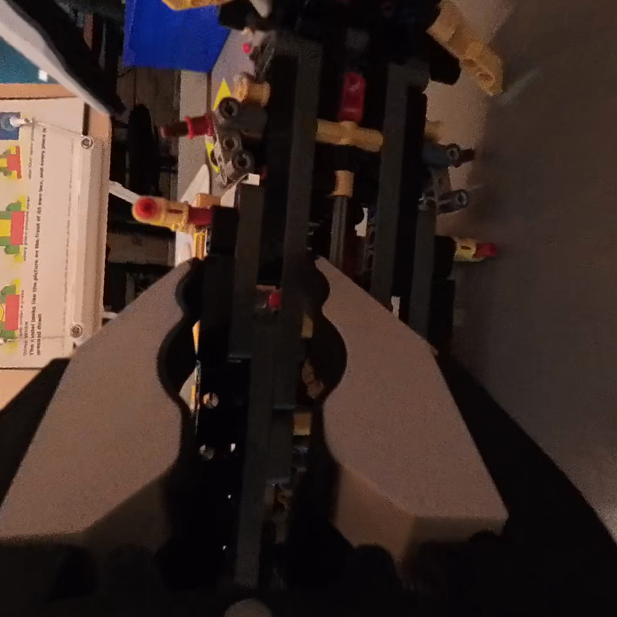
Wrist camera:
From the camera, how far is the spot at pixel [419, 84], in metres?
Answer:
around 0.161 m
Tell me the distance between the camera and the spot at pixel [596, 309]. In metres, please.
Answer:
around 0.148 m
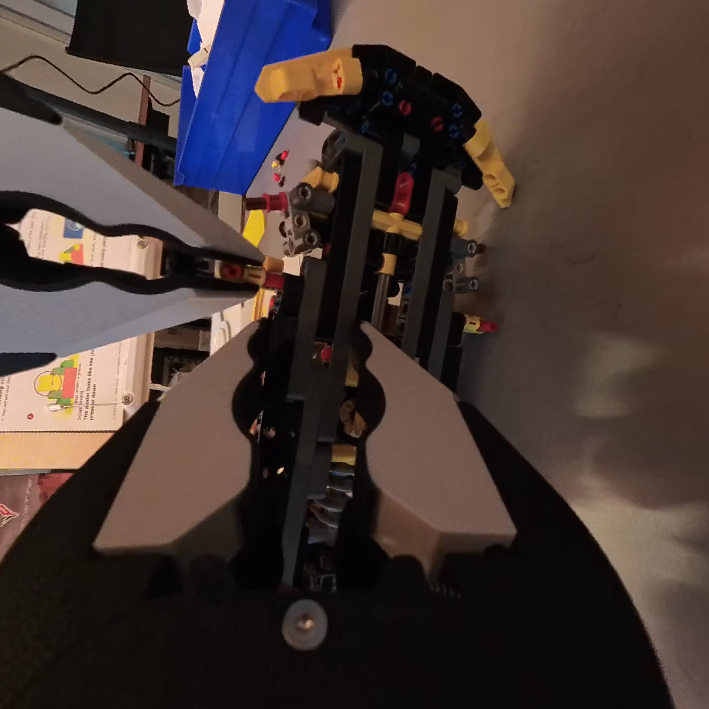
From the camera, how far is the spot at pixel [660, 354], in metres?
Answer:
around 0.136 m
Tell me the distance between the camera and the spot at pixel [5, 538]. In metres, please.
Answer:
around 0.353 m
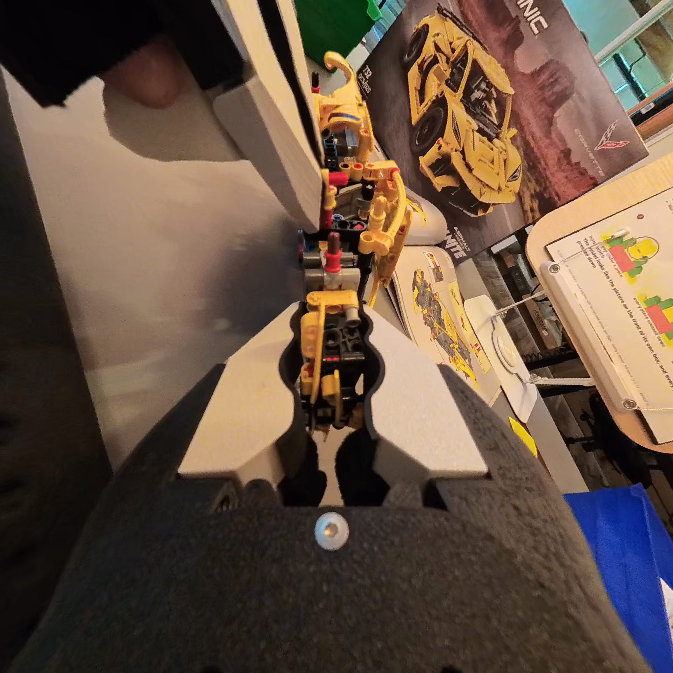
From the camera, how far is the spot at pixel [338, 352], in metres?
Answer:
around 0.110 m
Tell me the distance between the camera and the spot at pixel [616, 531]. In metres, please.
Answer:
around 0.336 m
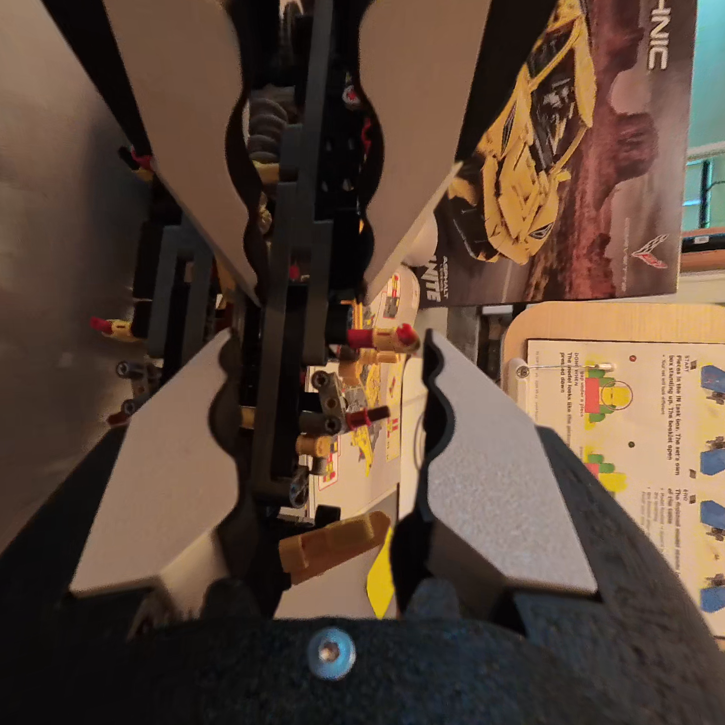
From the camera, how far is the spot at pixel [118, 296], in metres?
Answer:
around 0.180 m
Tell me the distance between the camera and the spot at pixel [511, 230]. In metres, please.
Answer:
around 0.466 m
